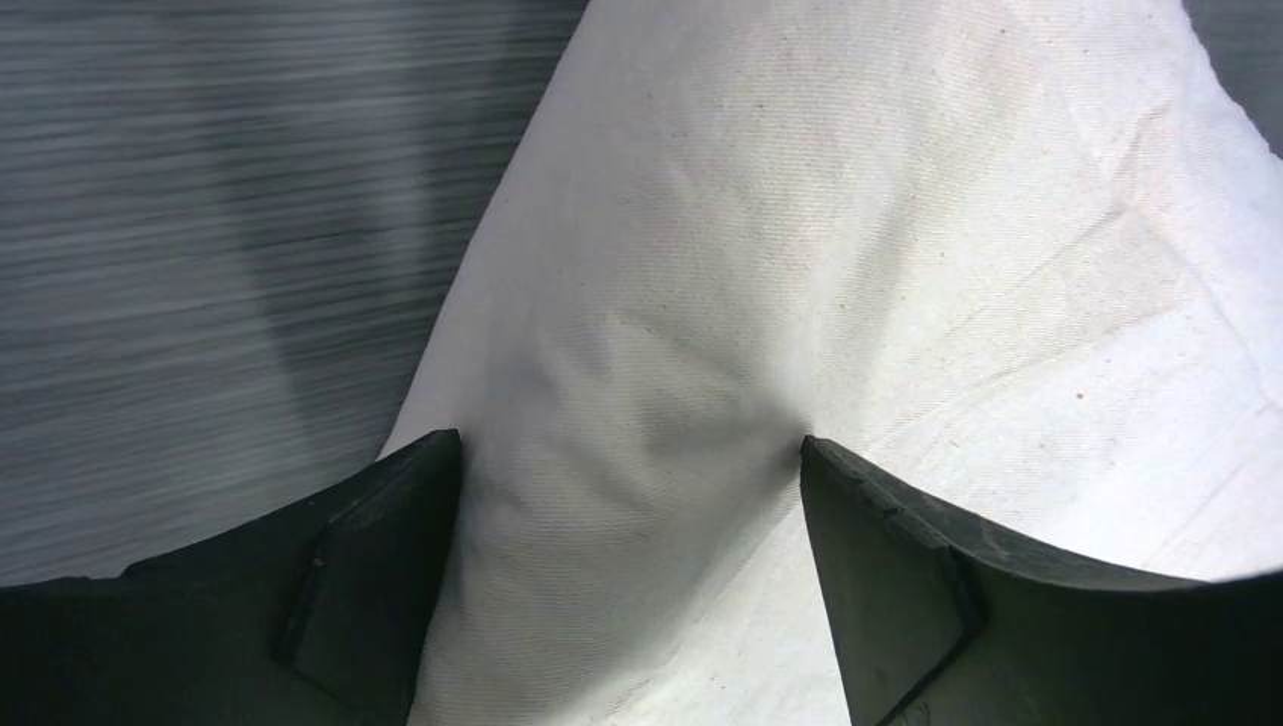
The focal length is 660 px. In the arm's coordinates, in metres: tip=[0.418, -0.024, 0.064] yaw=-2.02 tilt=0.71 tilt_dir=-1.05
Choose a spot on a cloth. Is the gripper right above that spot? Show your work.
Cloth: at (884, 226)
Where the gripper would land: (630, 445)
Offset right in the image ≈ 0.062 m
Offset up in the image ≈ 0.047 m
Image right, in the arm's axes = (cos(yaw), sin(yaw)) = (cos(-2.02), sin(-2.02)) = (-0.434, -0.901)
Image up, in the arm's axes = (-sin(yaw), cos(yaw)) = (0.901, -0.434)
Move = offset right × image right + offset up × image up = 0.062 × (-0.434, -0.901) + 0.047 × (0.901, -0.434) = (0.015, -0.076) m
New position = tip + move = (0.418, -0.024) + (0.015, -0.076) = (0.433, -0.100) m
Distance to move = √(0.015² + (-0.076)²) = 0.077 m
Lined up (within 0.02 m)? 0.077 ≥ 0.02, so no
